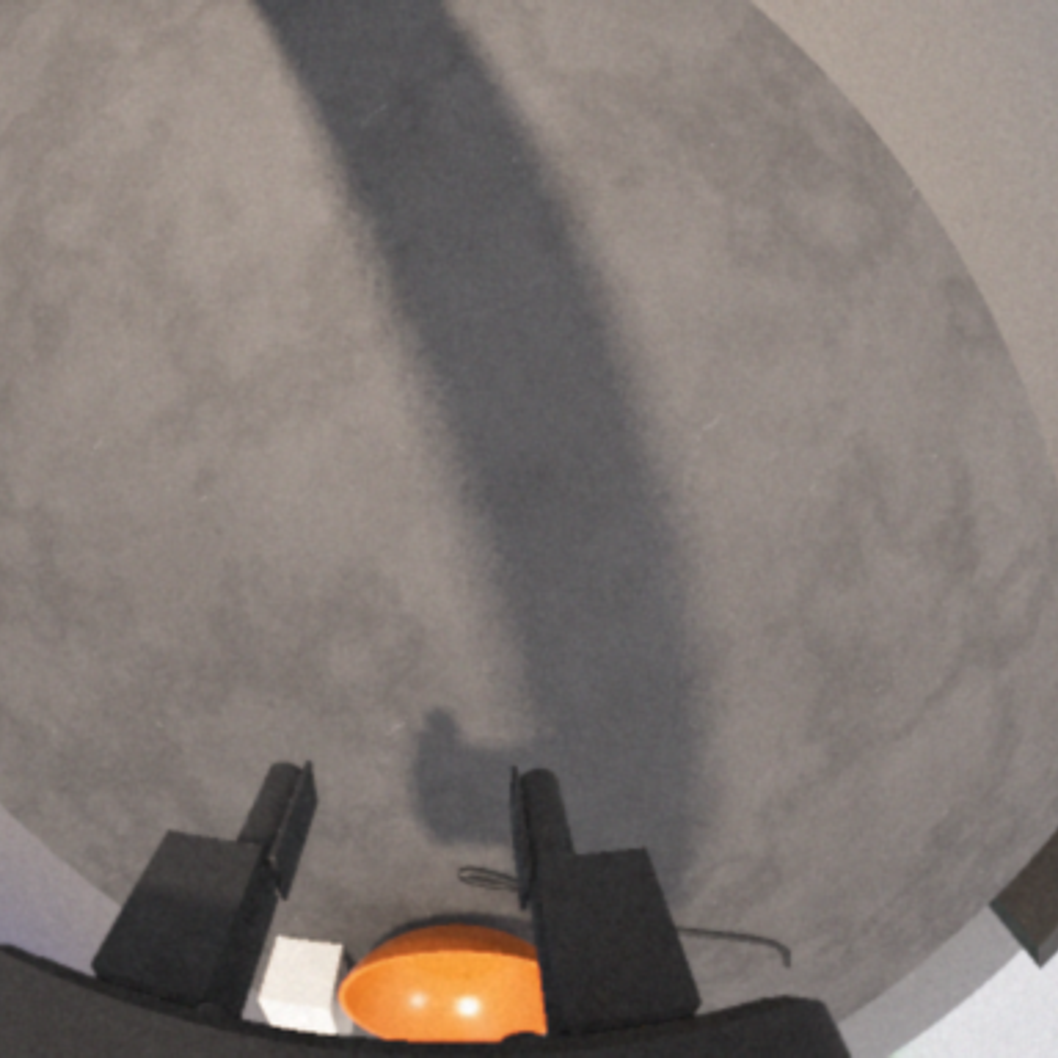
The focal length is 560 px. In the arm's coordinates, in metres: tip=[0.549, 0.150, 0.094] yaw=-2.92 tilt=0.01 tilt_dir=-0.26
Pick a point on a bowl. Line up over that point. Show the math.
Bowl: pixel (447, 987)
Spot straight below the gripper: (435, 598)
Offset right in the image ~ 0.002 m
Offset up in the image ~ -0.283 m
Image right, in the arm's axes = (cos(yaw), sin(yaw)) = (cos(-2.92), sin(-2.92)) = (-0.976, -0.220)
Image up, in the arm's axes = (-sin(yaw), cos(yaw)) = (0.220, -0.976)
Move = offset right * image right + offset up * image up = 0.002 * (-0.976, -0.220) + (-0.283) * (0.220, -0.976) = (-0.064, 0.276) m
Target = tip + move = (0.549, 0.150) + (-0.064, 0.276) = (0.485, 0.426) m
Distance to move = sqrt((-0.064)**2 + 0.276**2) = 0.283 m
Lined up before moving (within 0.02 m)? 0.283 >= 0.02, so no
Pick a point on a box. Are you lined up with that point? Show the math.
Box: pixel (307, 987)
Spot straight below the gripper: (435, 598)
Offset right in the image ~ -0.080 m
Offset up in the image ~ -0.243 m
Image right, in the arm's axes = (cos(yaw), sin(yaw)) = (cos(-2.92), sin(-2.92)) = (-0.976, -0.220)
Image up, in the arm's axes = (-sin(yaw), cos(yaw)) = (0.220, -0.976)
Move = offset right * image right + offset up * image up = -0.080 * (-0.976, -0.220) + (-0.243) * (0.220, -0.976) = (0.025, 0.255) m
Target = tip + move = (0.549, 0.150) + (0.025, 0.255) = (0.574, 0.405) m
Distance to move = sqrt(0.025**2 + 0.255**2) = 0.256 m
Lined up (within 0.02 m)? 0.256 >= 0.02, so no
